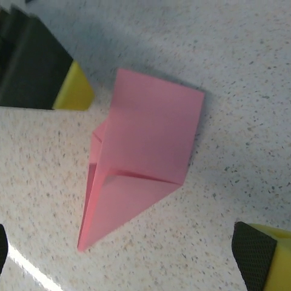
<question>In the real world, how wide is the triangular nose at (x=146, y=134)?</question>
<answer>Around 10.9 cm across.</answer>
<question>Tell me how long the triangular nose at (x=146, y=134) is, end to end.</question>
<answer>I make the triangular nose at (x=146, y=134) about 15.5 cm.</answer>
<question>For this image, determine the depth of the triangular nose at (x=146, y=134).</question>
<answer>That's 24.0 cm.</answer>
